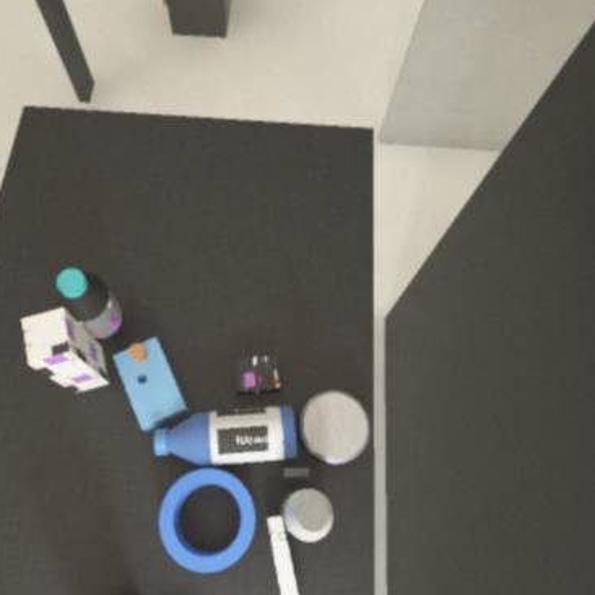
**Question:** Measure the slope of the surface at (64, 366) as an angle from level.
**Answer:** About 90°

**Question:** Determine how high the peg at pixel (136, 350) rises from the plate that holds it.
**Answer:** About 2.8 centimeters

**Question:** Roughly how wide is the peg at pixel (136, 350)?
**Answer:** About 1.8 centimeters

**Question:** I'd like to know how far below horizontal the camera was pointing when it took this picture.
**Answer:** About 69°

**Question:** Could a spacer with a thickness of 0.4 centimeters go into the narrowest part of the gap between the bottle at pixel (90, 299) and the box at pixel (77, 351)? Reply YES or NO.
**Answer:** YES

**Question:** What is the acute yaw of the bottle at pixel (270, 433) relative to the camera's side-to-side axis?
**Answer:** About 6°

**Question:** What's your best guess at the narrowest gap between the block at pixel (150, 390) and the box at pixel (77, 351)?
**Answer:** About 1.7 centimeters

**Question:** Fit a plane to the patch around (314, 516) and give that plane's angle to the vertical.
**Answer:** About 90°

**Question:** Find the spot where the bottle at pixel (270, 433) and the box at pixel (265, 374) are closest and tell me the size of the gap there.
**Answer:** About 2.4 centimeters

